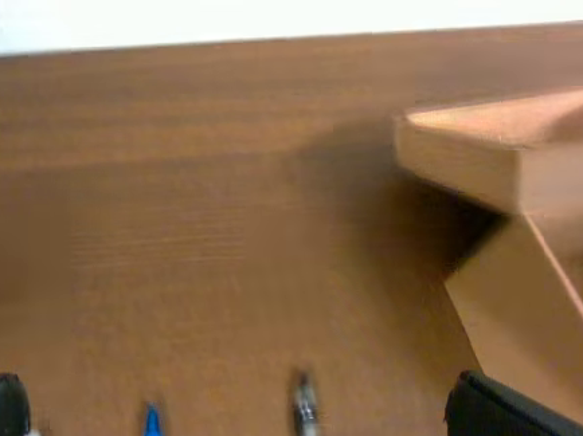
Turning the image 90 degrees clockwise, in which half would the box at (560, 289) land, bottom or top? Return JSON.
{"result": "bottom"}
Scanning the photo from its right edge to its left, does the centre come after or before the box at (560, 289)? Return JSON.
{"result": "after"}
